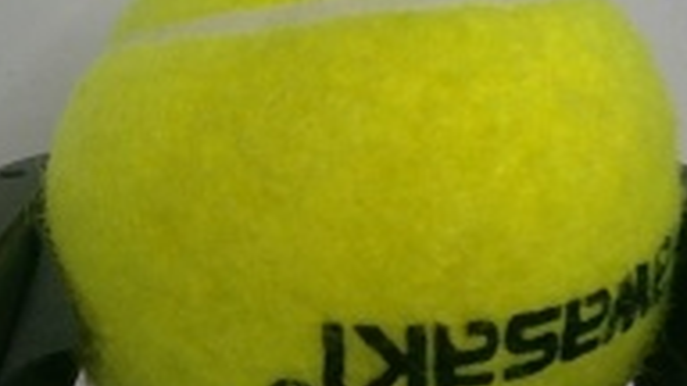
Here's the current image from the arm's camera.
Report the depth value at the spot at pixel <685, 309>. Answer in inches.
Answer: 3.3 inches
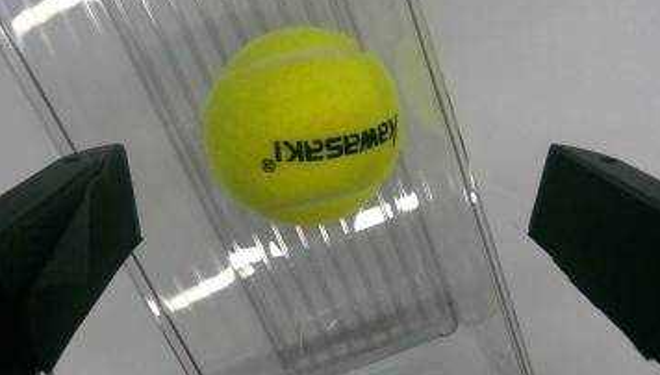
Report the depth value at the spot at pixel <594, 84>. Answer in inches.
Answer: 7.2 inches
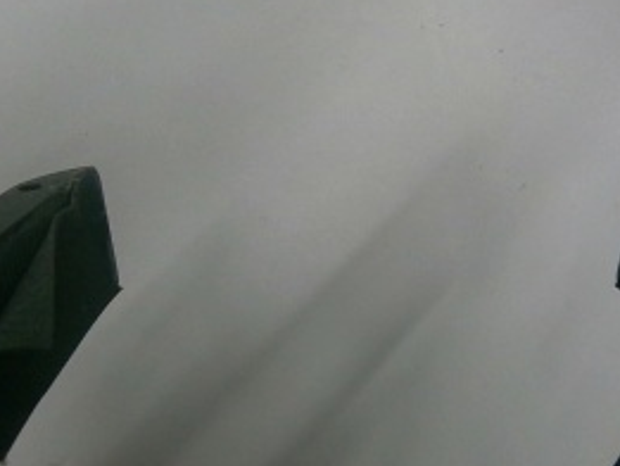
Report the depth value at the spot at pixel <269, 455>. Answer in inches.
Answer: 4.9 inches
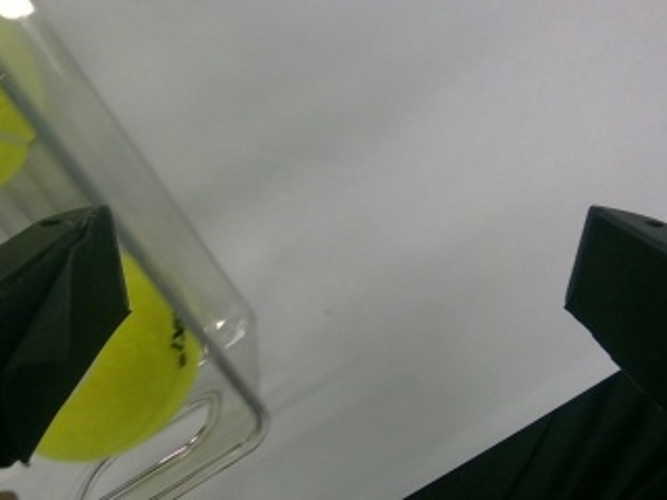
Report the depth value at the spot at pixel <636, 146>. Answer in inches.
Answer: 8.2 inches
